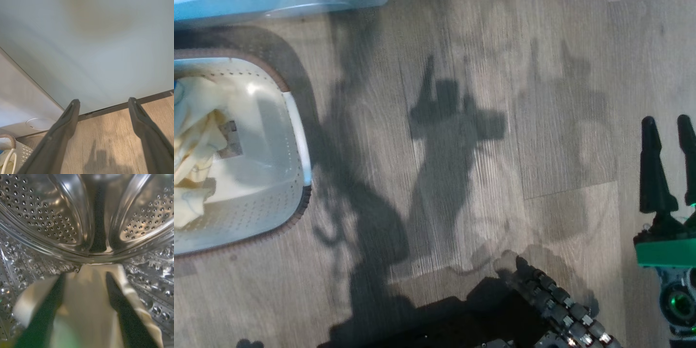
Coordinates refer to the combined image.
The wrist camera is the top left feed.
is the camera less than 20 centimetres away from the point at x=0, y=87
no
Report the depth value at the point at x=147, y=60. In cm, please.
27.2 centimetres
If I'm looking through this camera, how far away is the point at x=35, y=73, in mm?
283 millimetres
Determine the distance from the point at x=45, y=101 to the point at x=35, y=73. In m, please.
0.114 metres
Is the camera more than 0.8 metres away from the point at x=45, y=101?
no
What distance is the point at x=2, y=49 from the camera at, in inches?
9.3 inches
